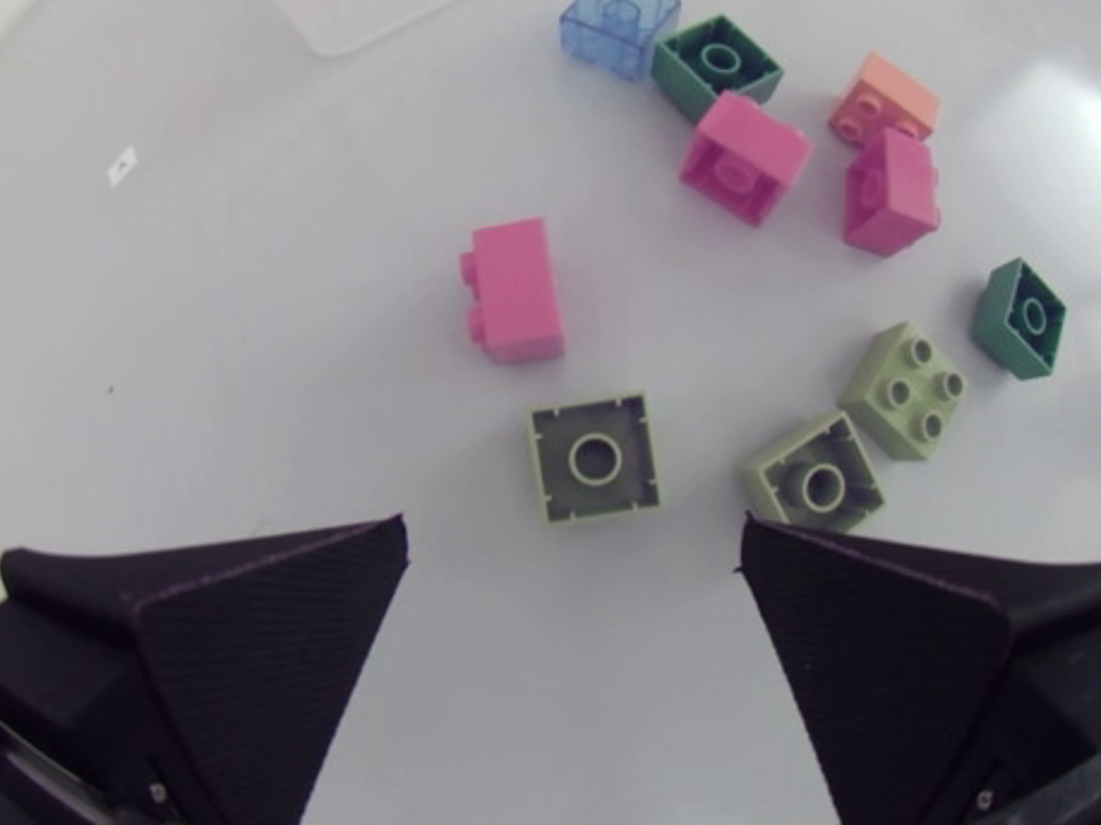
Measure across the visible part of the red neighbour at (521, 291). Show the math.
Real size ≈ 2.1 cm
Edges: (472, 298), (555, 287)
Apparent size = √((555 − 472)² + (298 − 287)²) = 84 px
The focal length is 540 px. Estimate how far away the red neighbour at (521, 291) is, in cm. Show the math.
Depth = focal length × real size / apparent size = 540 × 2.1 / 84 = 13.5 cm
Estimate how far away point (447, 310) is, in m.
0.163
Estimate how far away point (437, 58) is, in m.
0.173
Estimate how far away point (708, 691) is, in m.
0.151
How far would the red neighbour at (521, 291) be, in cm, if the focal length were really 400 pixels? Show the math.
Depth = focal length × real size / apparent size = 400 × 2.1 / 84 = 10.0 cm
